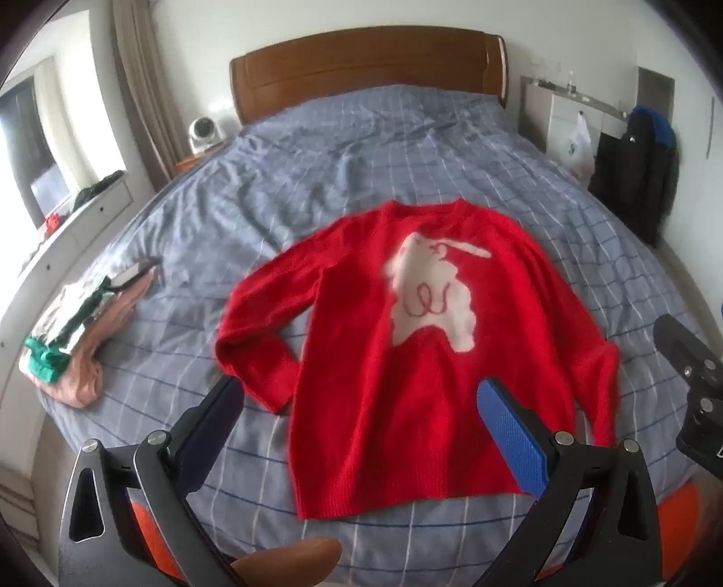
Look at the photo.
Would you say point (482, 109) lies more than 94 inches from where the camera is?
No
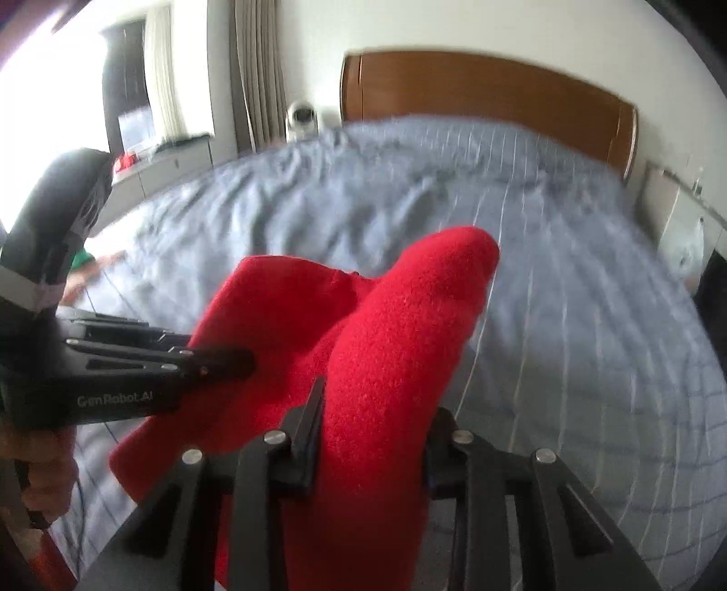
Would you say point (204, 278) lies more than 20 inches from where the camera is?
No
